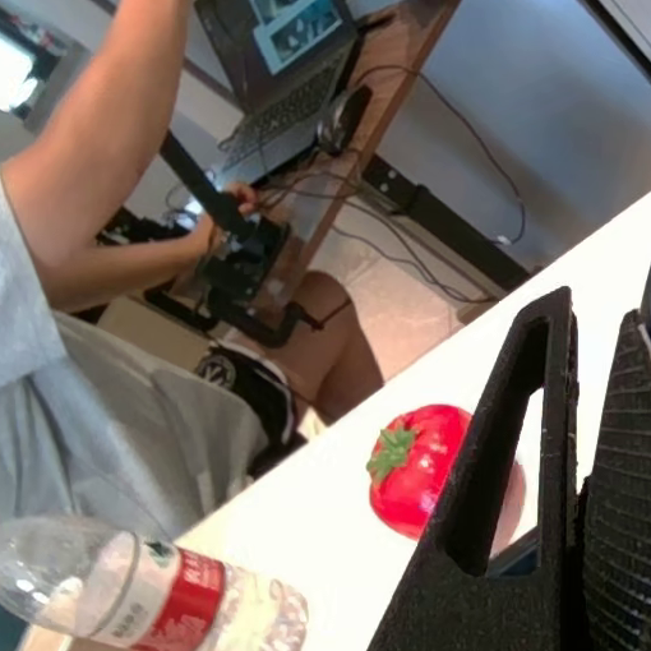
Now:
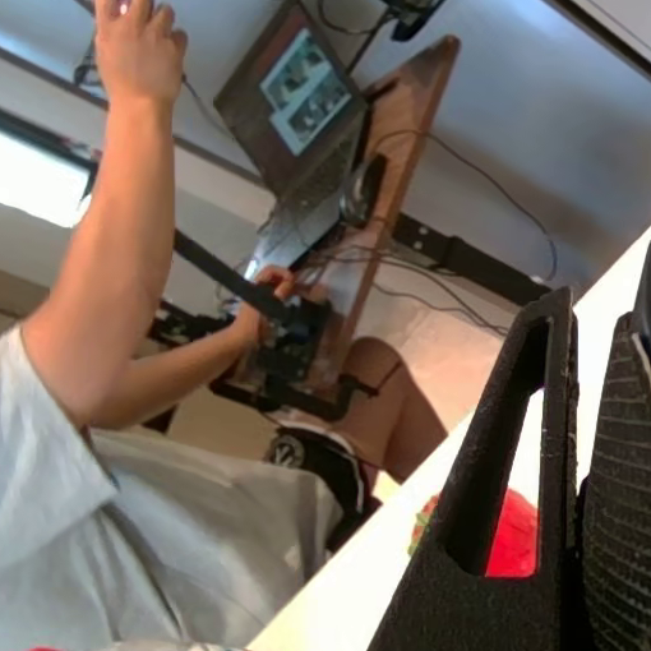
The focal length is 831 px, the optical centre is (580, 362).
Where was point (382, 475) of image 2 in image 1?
[311, 412]
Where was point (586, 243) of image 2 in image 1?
[548, 216]
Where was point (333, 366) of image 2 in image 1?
[285, 291]
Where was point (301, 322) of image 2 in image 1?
[257, 240]
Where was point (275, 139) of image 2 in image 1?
[254, 53]
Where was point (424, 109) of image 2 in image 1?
[418, 48]
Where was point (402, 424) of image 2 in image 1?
[341, 365]
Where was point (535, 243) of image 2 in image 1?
[498, 207]
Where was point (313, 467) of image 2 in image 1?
[242, 392]
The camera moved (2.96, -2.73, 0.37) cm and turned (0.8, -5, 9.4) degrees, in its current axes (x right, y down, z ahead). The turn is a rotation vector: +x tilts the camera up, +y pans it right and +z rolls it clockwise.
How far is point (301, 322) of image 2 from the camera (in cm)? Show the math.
Match in image 1: (257, 240)
Lens distortion: small
Corrected for the turn = (257, 240) rotated by (-0.8, 5, -9.4) degrees = (324, 302)
Disparity in x = 324 − 301 = 23 px
Pixels from centre = 324 − 580 = -256 px
Depth = (focal length × move right − pixels from centre × move ahead) ÷ disparity = (831 × 2.96 − (-256) × 0.37) ÷ 23 = (2459.76 − (-94.72)) ÷ 23 = 2554.48 ÷ 23 = 111.1 cm
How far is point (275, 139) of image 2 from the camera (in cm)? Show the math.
Match in image 1: (254, 53)
Lens distortion: small
Corrected for the turn = (254, 53) rotated by (-0.8, 5, -9.4) degrees = (293, 125)
Disparity in x = 293 − 275 = 18 px
Pixels from centre = 293 − 580 = -287 px
Depth = (focal length × move right − pixels from centre × move ahead) ÷ disparity = (831 × 2.96 − (-287) × 0.37) ÷ 18 = (2459.76 − (-106.19)) ÷ 18 = 2565.95 ÷ 18 = 142.6 cm
